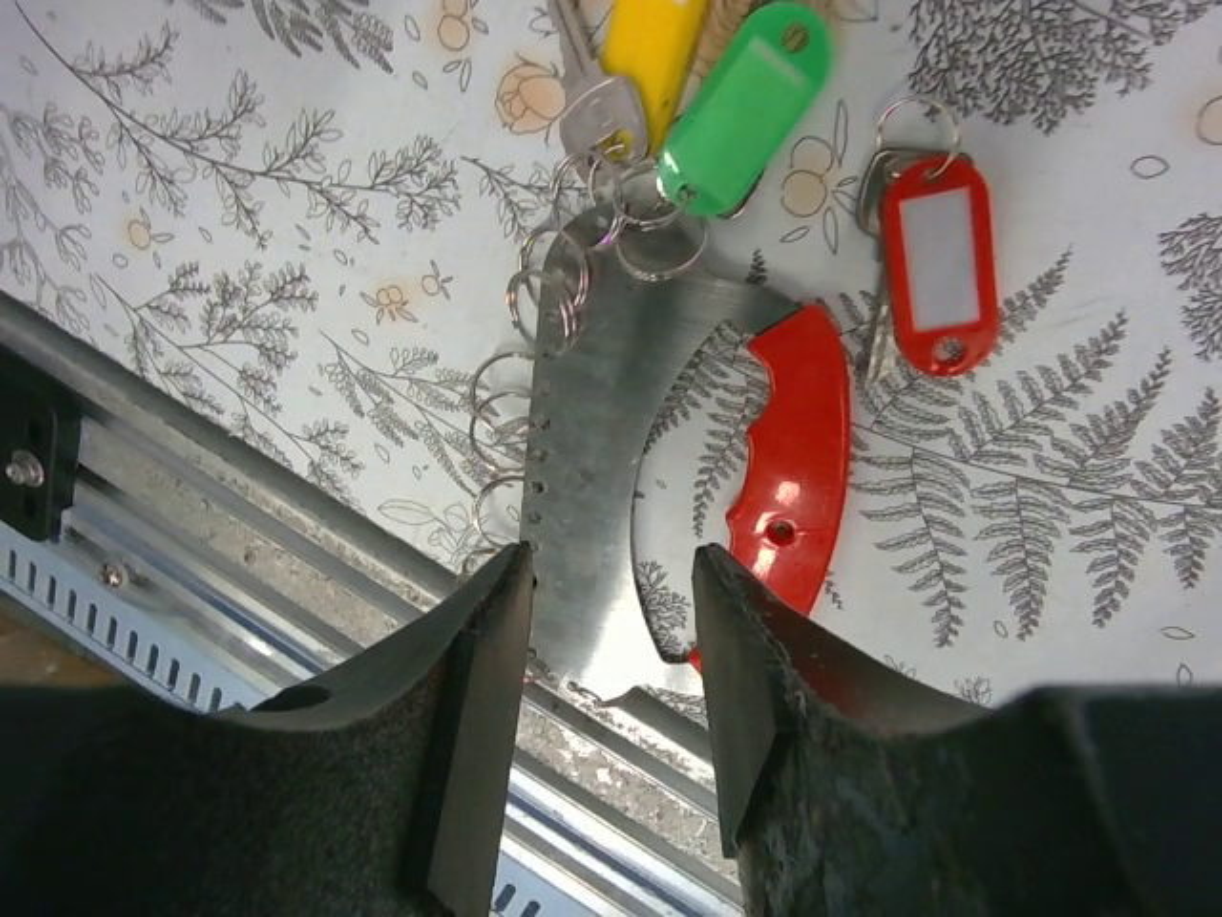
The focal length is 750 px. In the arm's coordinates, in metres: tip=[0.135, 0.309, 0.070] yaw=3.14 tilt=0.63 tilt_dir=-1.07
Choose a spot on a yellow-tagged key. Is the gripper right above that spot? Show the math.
Yellow-tagged key: pixel (652, 33)
Spot straight below the gripper: (693, 463)
Offset right in the image ~ -0.009 m
Offset up in the image ~ 0.103 m
Image right, in the arm's axes = (cos(yaw), sin(yaw)) = (cos(3.14), sin(3.14)) = (-1.000, 0.002)
Image up, in the arm's axes = (-sin(yaw), cos(yaw)) = (-0.002, -1.000)
Move = offset right * image right + offset up * image up = -0.009 * (-1.000, 0.002) + 0.103 * (-0.002, -1.000) = (0.009, -0.103) m
Goal = tip + move = (0.135, 0.309) + (0.009, -0.103) = (0.144, 0.206) m
Distance to move = sqrt(0.009**2 + (-0.103)**2) = 0.103 m
Lined up (within 0.02 m)? 0.103 >= 0.02, so no
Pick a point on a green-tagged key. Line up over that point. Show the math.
Green-tagged key: pixel (770, 75)
Spot straight below the gripper: (693, 463)
Offset right in the image ~ 0.017 m
Offset up in the image ~ 0.094 m
Image right, in the arm's axes = (cos(yaw), sin(yaw)) = (cos(3.14), sin(3.14)) = (-1.000, 0.002)
Image up, in the arm's axes = (-sin(yaw), cos(yaw)) = (-0.002, -1.000)
Move = offset right * image right + offset up * image up = 0.017 * (-1.000, 0.002) + 0.094 * (-0.002, -1.000) = (-0.017, -0.094) m
Goal = tip + move = (0.135, 0.309) + (-0.017, -0.094) = (0.118, 0.215) m
Distance to move = sqrt((-0.017)**2 + (-0.094)**2) = 0.096 m
Already lined up (within 0.02 m)? 0.096 >= 0.02, so no
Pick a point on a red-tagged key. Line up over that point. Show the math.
Red-tagged key: pixel (936, 209)
Spot straight below the gripper: (693, 463)
Offset right in the image ~ 0.054 m
Offset up in the image ~ 0.066 m
Image right, in the arm's axes = (cos(yaw), sin(yaw)) = (cos(3.14), sin(3.14)) = (-1.000, 0.002)
Image up, in the arm's axes = (-sin(yaw), cos(yaw)) = (-0.002, -1.000)
Move = offset right * image right + offset up * image up = 0.054 * (-1.000, 0.002) + 0.066 * (-0.002, -1.000) = (-0.054, -0.066) m
Goal = tip + move = (0.135, 0.309) + (-0.054, -0.066) = (0.081, 0.243) m
Distance to move = sqrt((-0.054)**2 + (-0.066)**2) = 0.085 m
Already lined up (within 0.02 m)? 0.085 >= 0.02, so no
